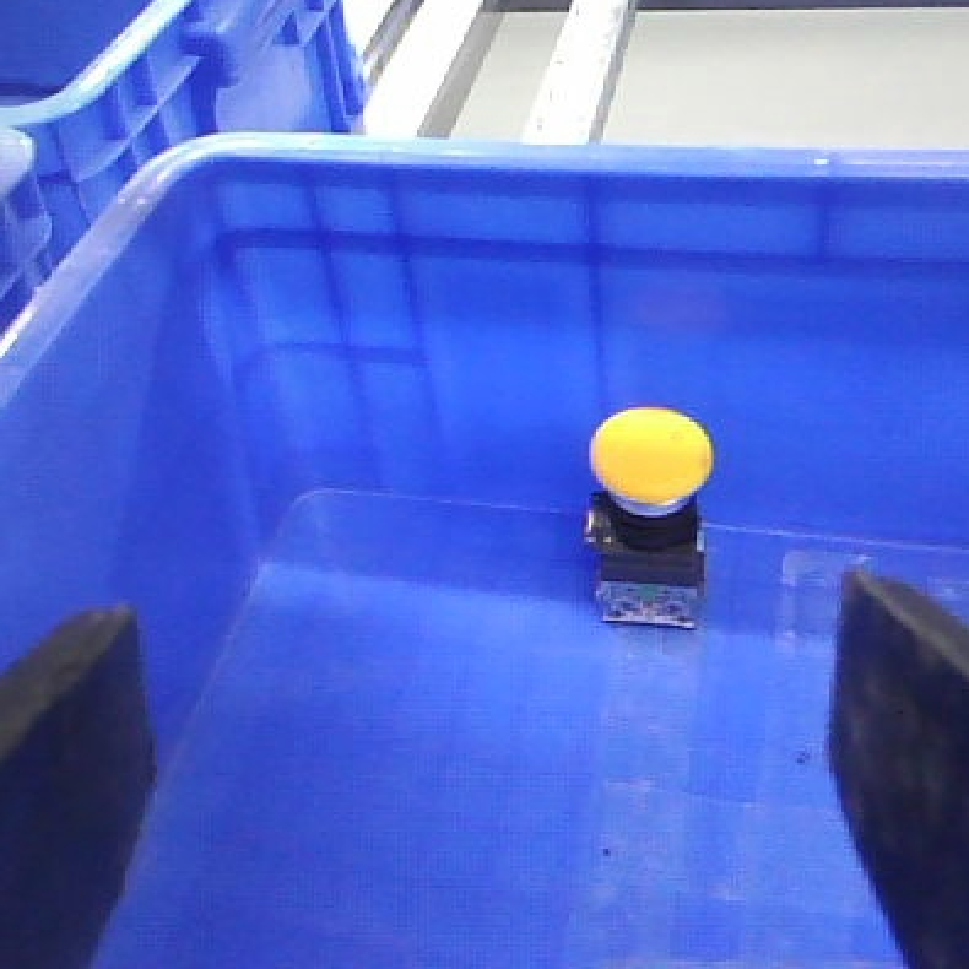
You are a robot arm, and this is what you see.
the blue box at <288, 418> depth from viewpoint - 43.9 centimeters
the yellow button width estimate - 3.6 centimeters
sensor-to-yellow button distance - 36.4 centimeters
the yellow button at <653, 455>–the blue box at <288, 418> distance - 14.4 centimeters
